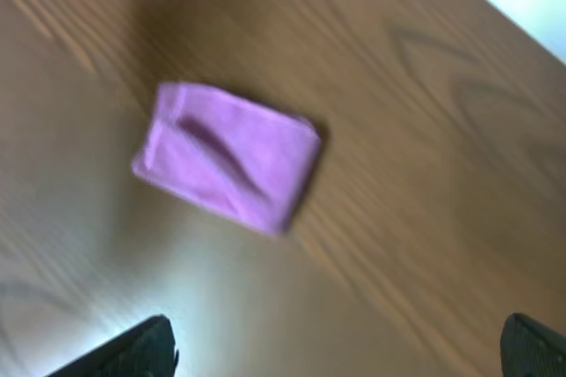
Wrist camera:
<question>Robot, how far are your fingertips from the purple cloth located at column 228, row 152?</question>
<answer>I'd put it at 29.3cm.</answer>
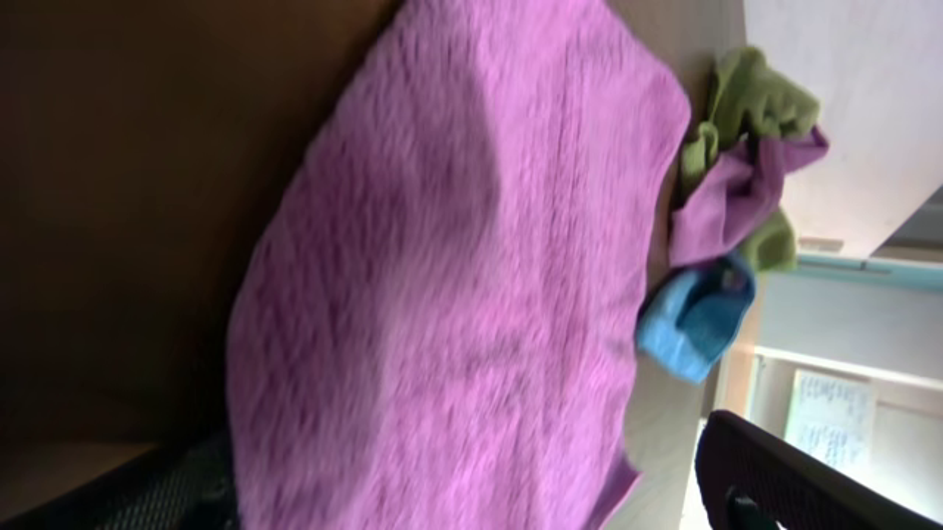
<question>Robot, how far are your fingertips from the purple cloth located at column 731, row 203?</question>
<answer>I'd put it at 41.9cm.</answer>
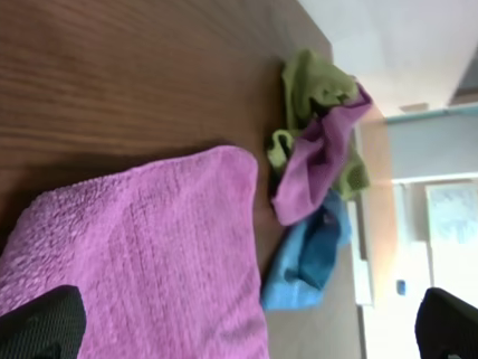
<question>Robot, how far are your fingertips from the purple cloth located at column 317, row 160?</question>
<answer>I'd put it at 41.3cm.</answer>
